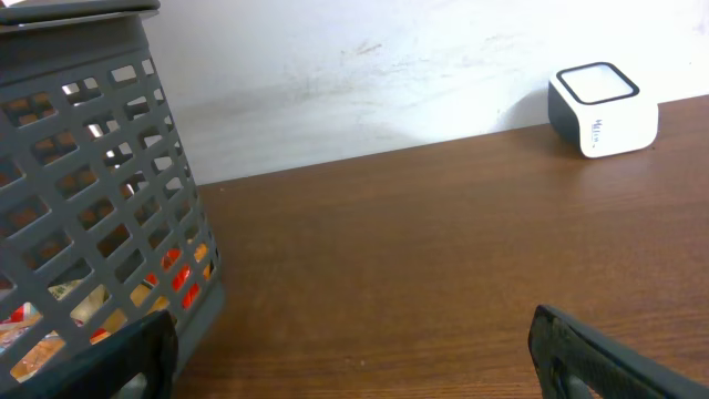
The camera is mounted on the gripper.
- What's the range from the camera to the surface at x=171, y=195?
Options: 22.6 cm | 32.1 cm
- 32.1 cm
- What is the Euclidean distance between the surface at x=485, y=353 and the surface at x=287, y=310?
Options: 18.5 cm | 8.7 cm
- 18.5 cm
- What is the depth value of the surface at x=439, y=279?
Options: 95.8 cm | 34.3 cm | 20.5 cm | 57.3 cm
- 34.3 cm
- Need depth of the surface at x=287, y=310 from the camera.
Options: 9.8 cm | 15.0 cm | 23.0 cm | 35.2 cm
- 35.2 cm
